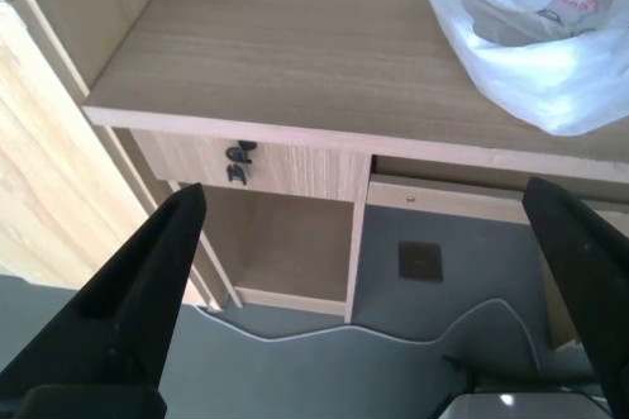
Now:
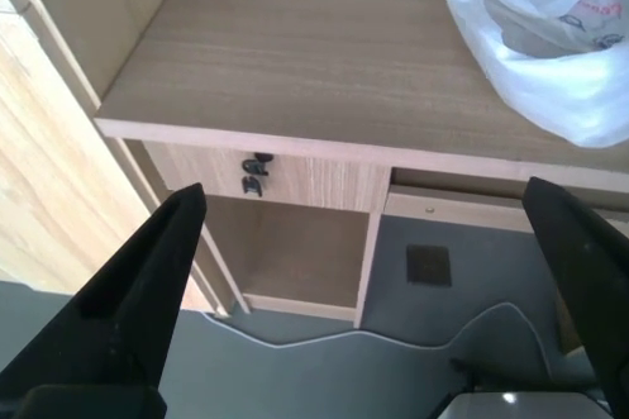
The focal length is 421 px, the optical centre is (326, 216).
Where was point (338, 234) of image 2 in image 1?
[326, 226]
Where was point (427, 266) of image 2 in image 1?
[418, 262]
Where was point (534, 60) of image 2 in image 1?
[503, 48]
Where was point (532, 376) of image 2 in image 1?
[521, 372]
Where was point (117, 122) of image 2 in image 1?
[104, 110]
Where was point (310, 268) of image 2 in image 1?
[302, 263]
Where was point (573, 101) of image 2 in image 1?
[542, 89]
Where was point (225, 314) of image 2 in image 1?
[218, 308]
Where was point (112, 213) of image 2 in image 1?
[102, 202]
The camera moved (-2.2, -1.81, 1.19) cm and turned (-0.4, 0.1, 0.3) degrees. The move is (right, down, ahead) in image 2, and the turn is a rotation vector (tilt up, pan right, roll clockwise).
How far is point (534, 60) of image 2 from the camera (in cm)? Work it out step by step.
Match in image 1: (503, 48)
Lens distortion: small
Corrected for the turn = (503, 48) rotated by (0.4, -0.1, -0.3) degrees = (502, 44)
Shift in x = 502 - 534 = -32 px
Pixels from centre = 502 - 326 = 176 px
Depth = (focal length * move right - pixels from centre * move ahead) / shift = (421 * (-2.2) - 176 * 1.19) / (-32) = (-926.2 - 209.44) / (-32) = -1135.64 / (-32) = 35.5 cm
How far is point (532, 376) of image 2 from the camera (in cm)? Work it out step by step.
Match in image 1: (521, 372)
Lens distortion: small
Corrected for the turn = (521, 372) rotated by (0.4, -0.1, -0.3) degrees = (520, 368)
Shift in x = 520 - 532 = -12 px
Pixels from centre = 520 - 326 = 194 px
Depth = (focal length * move right - pixels from centre * move ahead) / shift = (421 * (-2.2) - 194 * 1.19) / (-12) = (-926.2 - 230.86) / (-12) = -1157.06 / (-12) = 96.4 cm
